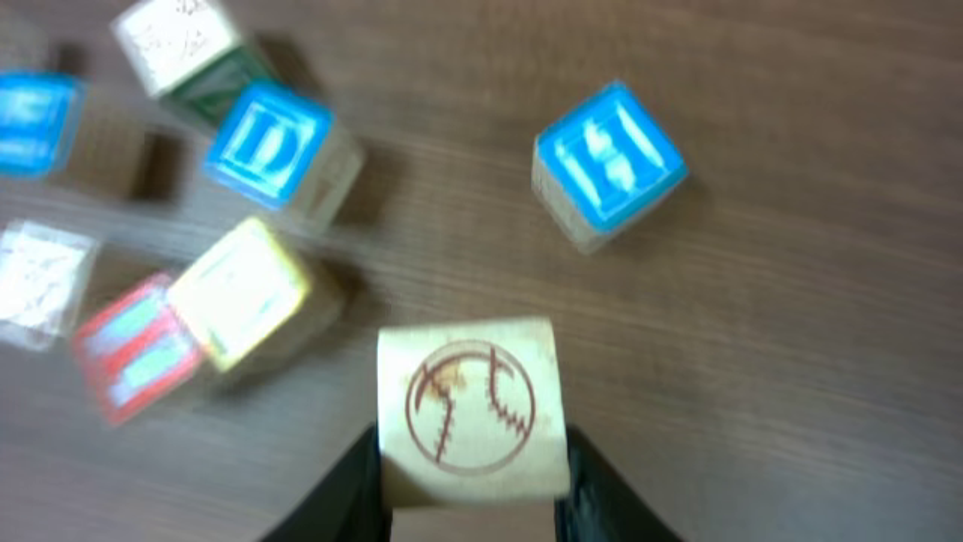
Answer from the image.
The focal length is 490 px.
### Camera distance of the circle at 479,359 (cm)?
8.5

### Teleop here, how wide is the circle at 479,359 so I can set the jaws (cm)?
2.2

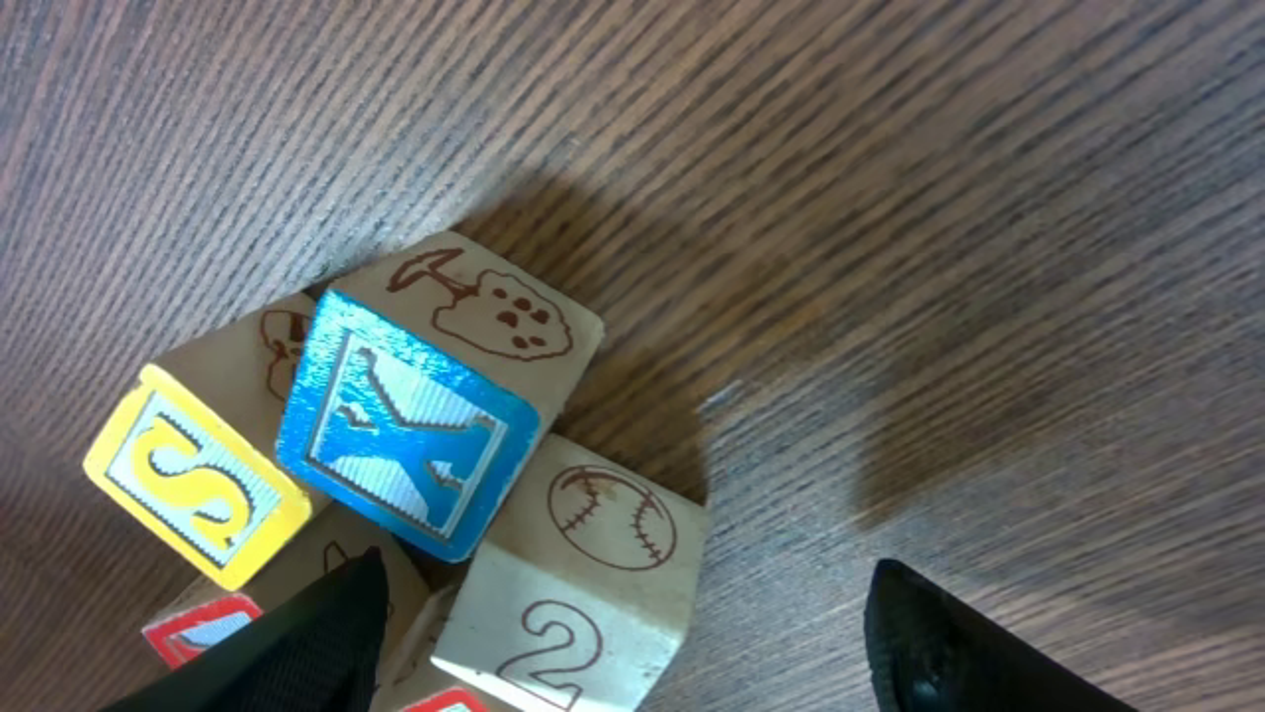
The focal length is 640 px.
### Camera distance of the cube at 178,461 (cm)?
9.1

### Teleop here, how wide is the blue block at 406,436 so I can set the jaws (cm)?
2.9

